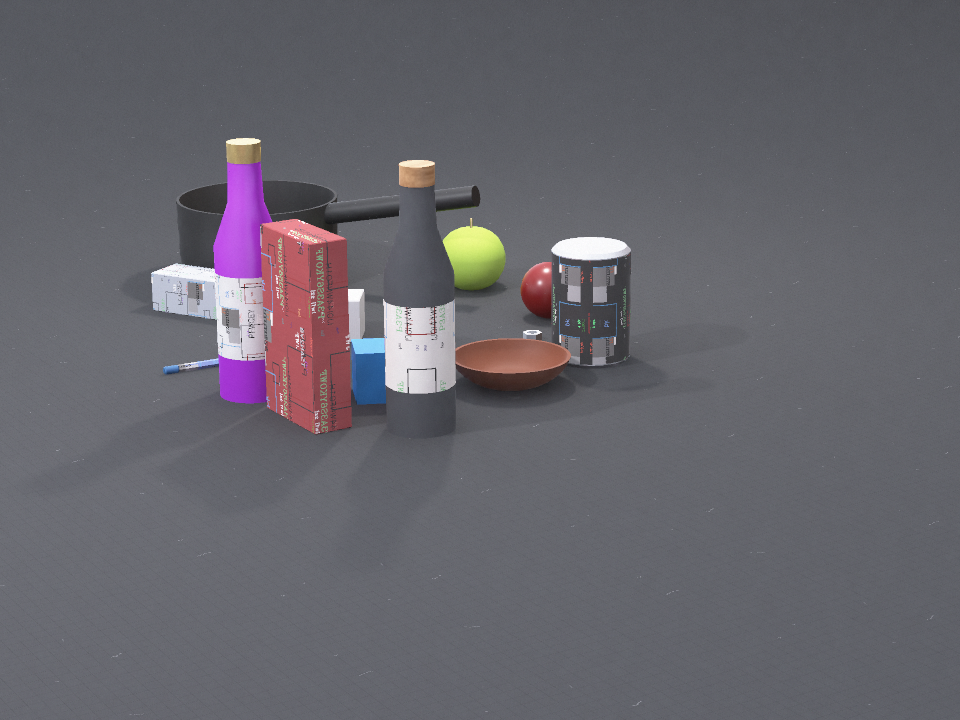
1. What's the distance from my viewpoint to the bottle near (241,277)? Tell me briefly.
I'd estimate 195 cm.
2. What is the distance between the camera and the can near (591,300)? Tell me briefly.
The depth is 205 cm.
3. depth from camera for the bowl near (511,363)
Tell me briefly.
The camera is 206 cm from the bowl near (511,363).
